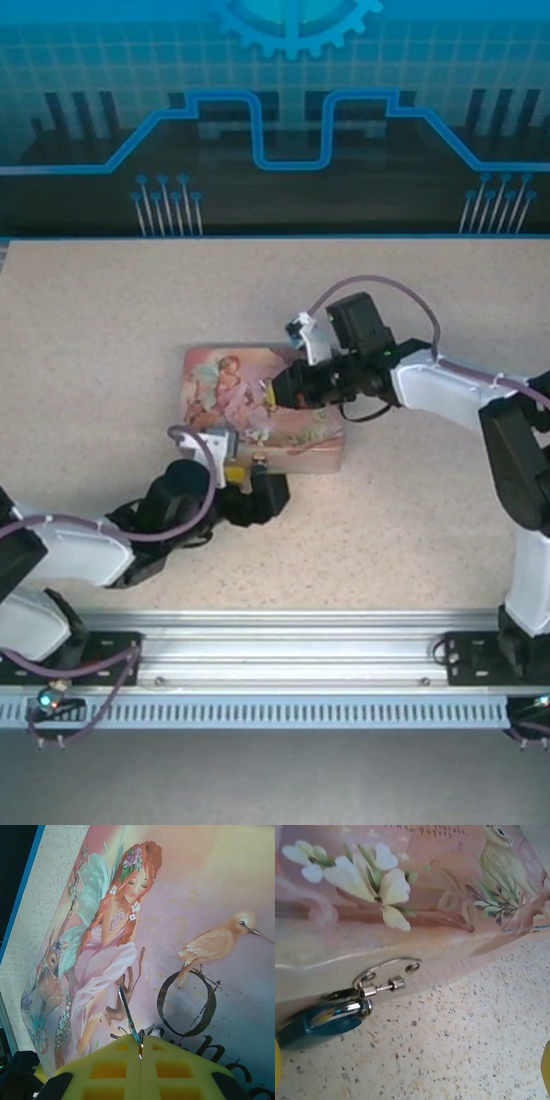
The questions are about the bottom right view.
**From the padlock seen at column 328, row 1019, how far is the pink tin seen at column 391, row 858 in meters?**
Approx. 0.056 metres.

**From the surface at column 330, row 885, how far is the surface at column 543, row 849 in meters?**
Approx. 0.465 metres.

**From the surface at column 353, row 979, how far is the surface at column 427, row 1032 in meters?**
Approx. 0.108 metres.

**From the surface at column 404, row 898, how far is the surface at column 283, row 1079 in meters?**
Approx. 0.094 metres.

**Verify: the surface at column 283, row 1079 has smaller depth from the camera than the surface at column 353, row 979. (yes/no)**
No.

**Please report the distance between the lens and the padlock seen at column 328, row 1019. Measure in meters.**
Approx. 0.095 metres.

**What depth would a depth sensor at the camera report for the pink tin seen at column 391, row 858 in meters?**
Approx. 0.090 metres.

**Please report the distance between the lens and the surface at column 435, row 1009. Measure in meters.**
Approx. 0.188 metres.

